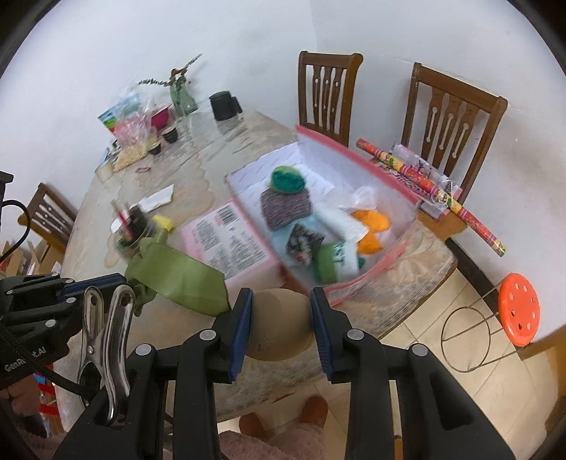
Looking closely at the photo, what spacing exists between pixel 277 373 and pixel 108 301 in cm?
18.6

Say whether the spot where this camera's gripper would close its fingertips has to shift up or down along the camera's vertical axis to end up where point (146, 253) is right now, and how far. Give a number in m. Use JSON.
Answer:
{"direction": "up", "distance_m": 0.026}

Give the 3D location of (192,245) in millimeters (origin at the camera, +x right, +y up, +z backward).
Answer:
(-122, -10, -274)

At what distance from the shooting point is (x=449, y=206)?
24.51 inches

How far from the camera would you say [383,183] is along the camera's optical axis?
0.252 metres

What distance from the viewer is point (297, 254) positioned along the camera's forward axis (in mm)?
240

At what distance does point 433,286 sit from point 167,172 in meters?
0.664

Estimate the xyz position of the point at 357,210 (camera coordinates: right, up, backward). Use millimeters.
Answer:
(102, 38, -288)

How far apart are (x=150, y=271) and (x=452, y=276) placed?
131.4 centimetres

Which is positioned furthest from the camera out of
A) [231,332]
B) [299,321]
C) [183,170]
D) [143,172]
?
[143,172]

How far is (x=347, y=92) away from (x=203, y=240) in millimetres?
882

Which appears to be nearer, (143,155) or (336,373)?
(336,373)

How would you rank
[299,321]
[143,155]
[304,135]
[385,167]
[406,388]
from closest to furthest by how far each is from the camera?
[406,388], [299,321], [304,135], [143,155], [385,167]

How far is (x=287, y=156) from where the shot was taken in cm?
41.0

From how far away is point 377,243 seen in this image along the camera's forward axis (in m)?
0.262

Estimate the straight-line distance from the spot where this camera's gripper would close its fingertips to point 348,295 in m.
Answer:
0.138

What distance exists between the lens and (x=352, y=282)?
0.210m

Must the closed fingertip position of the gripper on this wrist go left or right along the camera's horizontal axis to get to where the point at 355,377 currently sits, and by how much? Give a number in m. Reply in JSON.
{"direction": "right", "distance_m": 0.022}

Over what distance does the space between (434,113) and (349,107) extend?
0.381 m

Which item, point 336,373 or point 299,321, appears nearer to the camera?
point 336,373

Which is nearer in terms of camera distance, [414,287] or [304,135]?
[414,287]

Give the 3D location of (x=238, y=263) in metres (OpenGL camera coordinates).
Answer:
(-0.051, -0.029, -0.242)

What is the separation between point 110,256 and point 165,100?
1002mm

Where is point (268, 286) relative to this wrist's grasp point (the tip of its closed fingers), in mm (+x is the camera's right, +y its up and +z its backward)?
(-19, -21, -121)

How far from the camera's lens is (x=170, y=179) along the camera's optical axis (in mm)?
509

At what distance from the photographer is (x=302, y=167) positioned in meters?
0.427

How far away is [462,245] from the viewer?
2.815 ft
